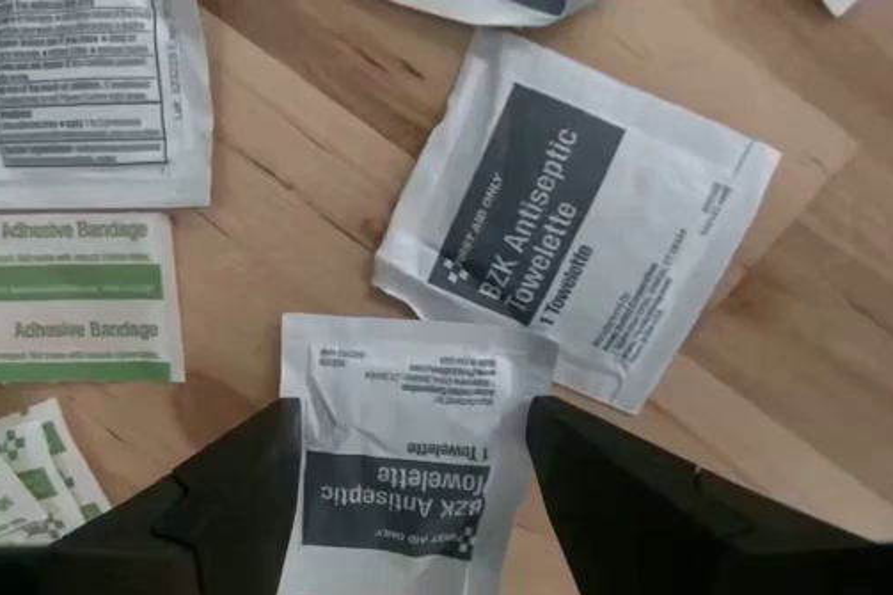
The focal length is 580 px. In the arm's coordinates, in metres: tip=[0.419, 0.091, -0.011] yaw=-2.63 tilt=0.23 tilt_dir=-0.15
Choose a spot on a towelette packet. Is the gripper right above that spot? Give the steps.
Towelette packet: pixel (324, 384)
Where the gripper would land: (426, 419)
Gap right in the image ≈ -0.019 m
Gap up in the image ≈ 0.006 m
Image right, in the arm's axes = (cos(yaw), sin(yaw)) = (cos(-2.63), sin(-2.63)) = (-0.872, -0.490)
Image up, in the arm's axes = (-sin(yaw), cos(yaw)) = (0.490, -0.872)
Move = gap right * image right + gap up * image up = -0.019 * (-0.872, -0.490) + 0.006 * (0.490, -0.872) = (0.020, 0.004) m
Target = tip + move = (0.419, 0.091) + (0.020, 0.004) = (0.439, 0.095) m
Distance to move = sqrt(0.020^2 + 0.004^2) = 0.02040 m
Lined up (within 0.02 m)? 0.02040 >= 0.02, so no
